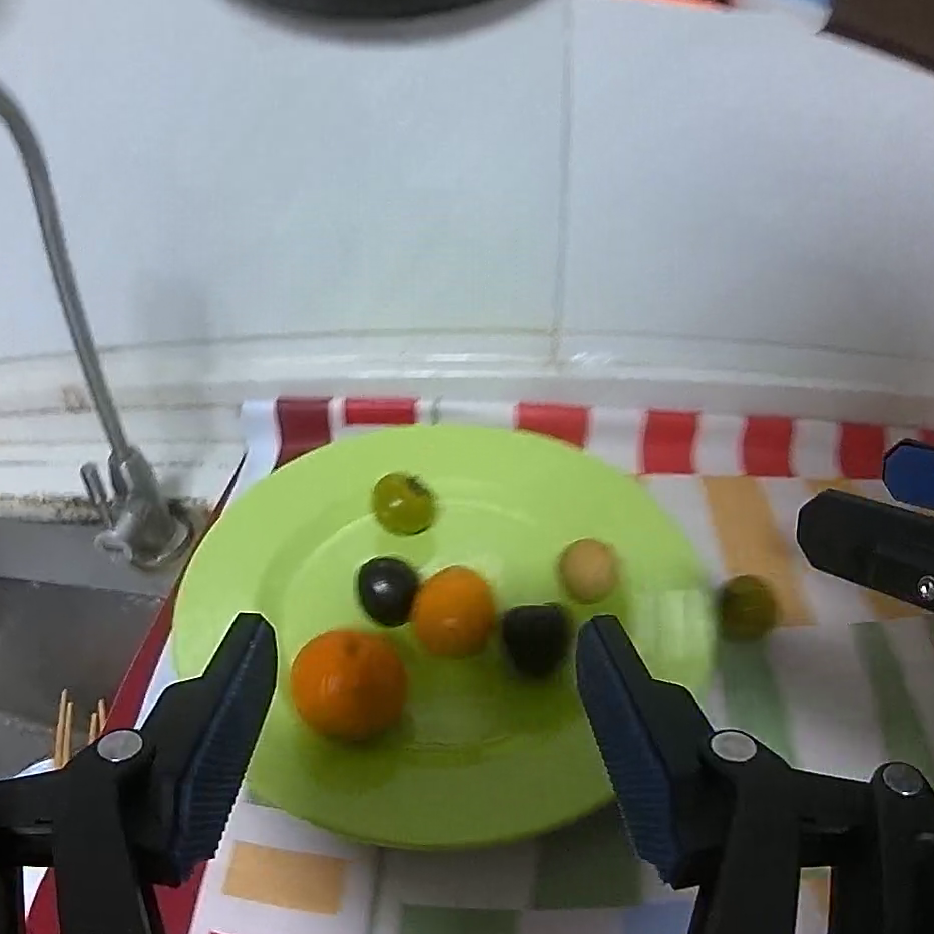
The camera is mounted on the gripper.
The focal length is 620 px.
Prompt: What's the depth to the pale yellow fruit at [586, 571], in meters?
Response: 0.244

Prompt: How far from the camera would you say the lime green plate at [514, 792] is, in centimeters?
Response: 17.9

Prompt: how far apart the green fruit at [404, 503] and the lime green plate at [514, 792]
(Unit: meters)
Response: 0.138

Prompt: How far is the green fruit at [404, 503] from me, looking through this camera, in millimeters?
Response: 278

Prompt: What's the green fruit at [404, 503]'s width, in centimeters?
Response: 3.0

